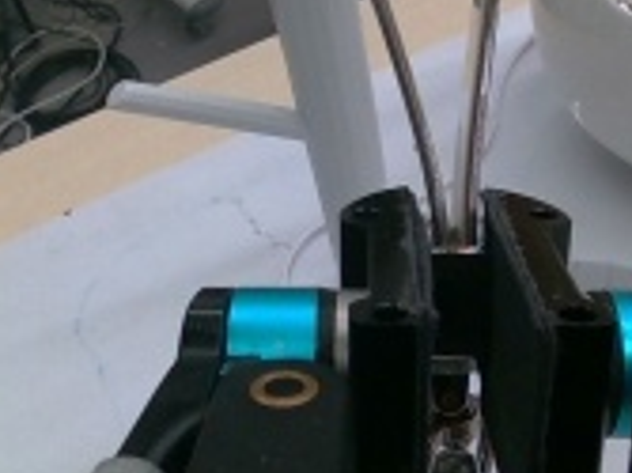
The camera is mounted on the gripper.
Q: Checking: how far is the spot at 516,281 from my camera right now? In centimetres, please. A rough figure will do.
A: It's 9cm away.
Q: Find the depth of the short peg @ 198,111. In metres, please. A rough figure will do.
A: Looks like 0.20m.
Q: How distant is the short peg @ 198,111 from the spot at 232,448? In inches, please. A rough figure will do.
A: About 6in, straight-line.
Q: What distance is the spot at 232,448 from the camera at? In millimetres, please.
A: Somewhere near 65mm.
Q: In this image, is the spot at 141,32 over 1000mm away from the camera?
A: Yep
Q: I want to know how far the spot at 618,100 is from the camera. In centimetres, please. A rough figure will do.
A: About 23cm from the camera.
